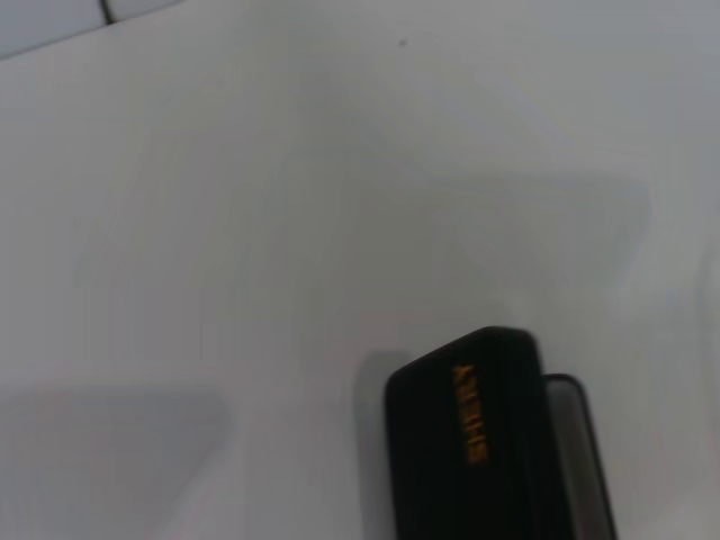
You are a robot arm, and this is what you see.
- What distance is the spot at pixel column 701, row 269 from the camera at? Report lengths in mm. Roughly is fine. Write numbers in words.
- three hundred eleven millimetres
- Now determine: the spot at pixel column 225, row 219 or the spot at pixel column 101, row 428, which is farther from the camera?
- the spot at pixel column 225, row 219
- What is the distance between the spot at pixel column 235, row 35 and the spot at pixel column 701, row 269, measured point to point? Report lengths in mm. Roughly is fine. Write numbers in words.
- two hundred forty-eight millimetres
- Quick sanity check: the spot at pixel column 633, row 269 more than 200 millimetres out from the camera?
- yes
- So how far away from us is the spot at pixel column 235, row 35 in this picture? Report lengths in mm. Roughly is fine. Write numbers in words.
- three hundred forty-six millimetres
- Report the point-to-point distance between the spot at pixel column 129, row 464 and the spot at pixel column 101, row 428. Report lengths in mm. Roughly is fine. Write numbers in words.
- eighteen millimetres
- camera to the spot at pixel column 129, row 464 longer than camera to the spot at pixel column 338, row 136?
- no
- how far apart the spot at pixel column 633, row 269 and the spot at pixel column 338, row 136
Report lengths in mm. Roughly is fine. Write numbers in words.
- one hundred forty-eight millimetres
